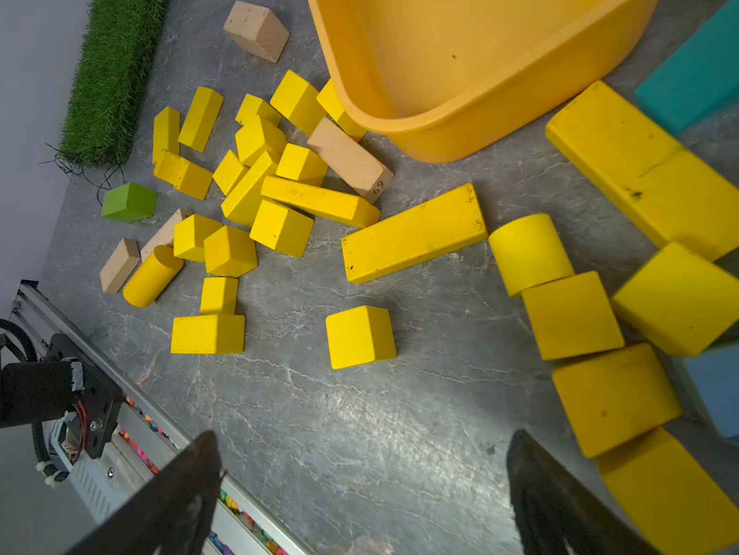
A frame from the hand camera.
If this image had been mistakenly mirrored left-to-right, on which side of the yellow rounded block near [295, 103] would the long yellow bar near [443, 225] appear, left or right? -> left
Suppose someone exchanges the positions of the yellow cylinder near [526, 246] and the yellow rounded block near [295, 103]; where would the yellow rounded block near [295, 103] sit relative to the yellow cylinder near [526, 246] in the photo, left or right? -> right
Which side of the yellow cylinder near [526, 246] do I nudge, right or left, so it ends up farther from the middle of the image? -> left
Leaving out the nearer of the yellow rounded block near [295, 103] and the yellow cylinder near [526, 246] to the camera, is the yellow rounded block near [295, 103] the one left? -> yes
